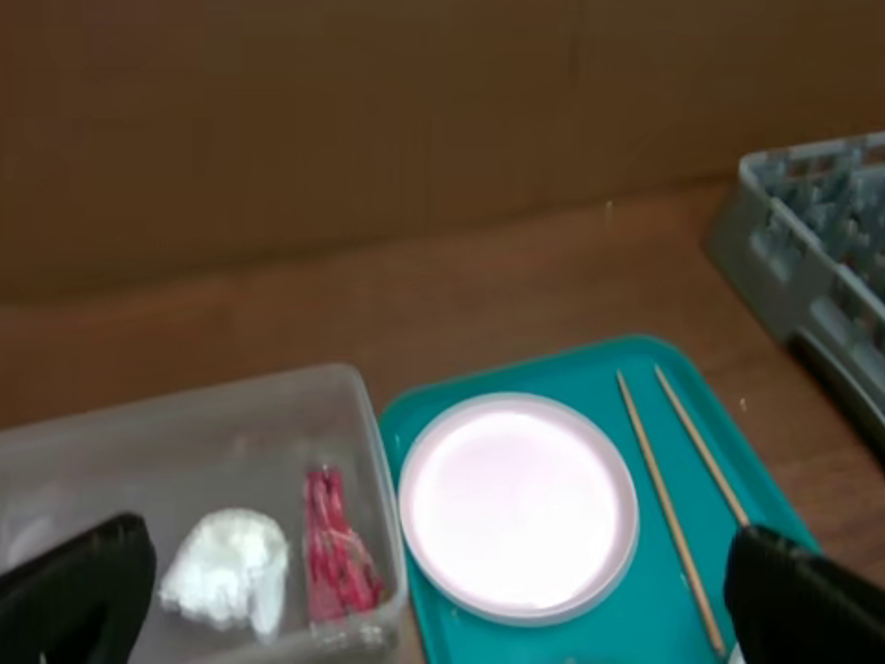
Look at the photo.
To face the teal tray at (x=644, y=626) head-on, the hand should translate 14.6 centimeters right and 30.5 centimeters down.
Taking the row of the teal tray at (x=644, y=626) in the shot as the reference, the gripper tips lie above it.
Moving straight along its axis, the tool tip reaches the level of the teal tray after 22.2 centimeters.
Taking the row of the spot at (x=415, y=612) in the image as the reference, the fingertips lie above it.
